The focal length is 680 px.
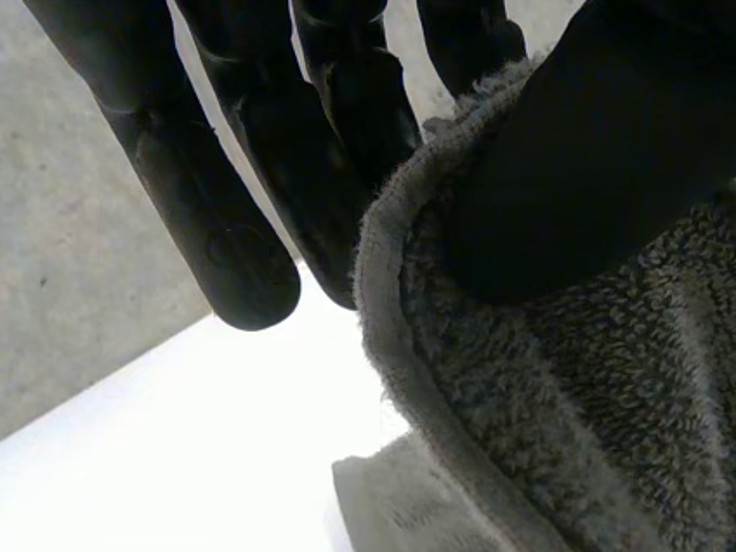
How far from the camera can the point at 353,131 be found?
142 mm

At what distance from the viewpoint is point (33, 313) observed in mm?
614

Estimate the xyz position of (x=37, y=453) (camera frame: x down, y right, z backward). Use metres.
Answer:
(0.139, -0.255, -0.547)

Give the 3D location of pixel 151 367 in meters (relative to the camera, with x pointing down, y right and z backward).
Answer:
(0.080, -0.186, -0.608)

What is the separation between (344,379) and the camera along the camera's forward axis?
0.423 m

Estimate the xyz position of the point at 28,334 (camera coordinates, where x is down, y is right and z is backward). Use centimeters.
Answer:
(5.1, -29.1, -61.5)

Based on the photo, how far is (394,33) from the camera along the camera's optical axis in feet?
2.293

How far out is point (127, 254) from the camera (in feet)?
2.079

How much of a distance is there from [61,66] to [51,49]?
0.046ft

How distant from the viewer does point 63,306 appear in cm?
62.2

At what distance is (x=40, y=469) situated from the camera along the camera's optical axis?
20.30 inches

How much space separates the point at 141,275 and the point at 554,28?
1.706 feet

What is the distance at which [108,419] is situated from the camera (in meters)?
0.545

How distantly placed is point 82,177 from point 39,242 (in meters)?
0.065

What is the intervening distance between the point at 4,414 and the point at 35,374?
0.043 metres

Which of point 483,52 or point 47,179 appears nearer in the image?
point 483,52

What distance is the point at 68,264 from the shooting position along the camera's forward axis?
618mm

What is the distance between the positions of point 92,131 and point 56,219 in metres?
0.081

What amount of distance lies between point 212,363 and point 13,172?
0.228 metres
